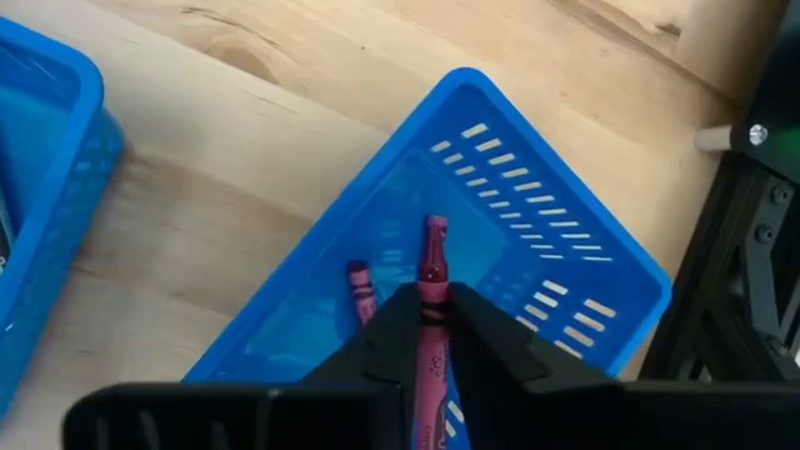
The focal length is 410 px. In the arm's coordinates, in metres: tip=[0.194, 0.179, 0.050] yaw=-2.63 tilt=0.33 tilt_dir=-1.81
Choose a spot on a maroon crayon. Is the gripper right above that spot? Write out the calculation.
Maroon crayon: pixel (430, 281)
Where the gripper would land: (388, 253)
Error right in the picture ≈ -0.005 m (measured parallel to the ground, though from here the point appears right of the landing spot)
Error up in the picture ≈ 0.006 m (measured parallel to the ground, though from here the point appears below the landing spot)
Picture right, in the arm's axes = (cos(yaw), sin(yaw)) = (cos(-2.63), sin(-2.63)) = (-0.872, -0.490)
Picture up, in the arm's axes = (-sin(yaw), cos(yaw)) = (0.490, -0.872)
Move = error right × picture right + error up × picture up = -0.005 × (-0.872, -0.490) + 0.006 × (0.490, -0.872) = (0.007, -0.003) m
New position = tip + move = (0.194, 0.179) + (0.007, -0.003) = (0.201, 0.176) m
Length of the move = √(0.007² + (-0.003)²) = 0.008 m
Lined up (within 0.02 m)? 0.008 < 0.02, so yes
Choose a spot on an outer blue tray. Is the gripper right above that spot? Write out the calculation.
Outer blue tray: pixel (525, 238)
Where the gripper would land: (388, 253)
Error right in the picture ≈ 0.061 m
Error up in the picture ≈ 0.006 m
Picture right, in the arm's axes = (cos(yaw), sin(yaw)) = (cos(-2.63), sin(-2.63)) = (-0.872, -0.490)
Picture up, in the arm's axes = (-sin(yaw), cos(yaw)) = (0.490, -0.872)
Move = error right × picture right + error up × picture up = 0.061 × (-0.872, -0.490) + 0.006 × (0.490, -0.872) = (-0.050, -0.035) m
New position = tip + move = (0.194, 0.179) + (-0.050, -0.035) = (0.144, 0.144) m
Length of the move = √((-0.050)² + (-0.035)²) = 0.061 m
Lined up (within 0.02 m)? 0.061 ≥ 0.02, so no
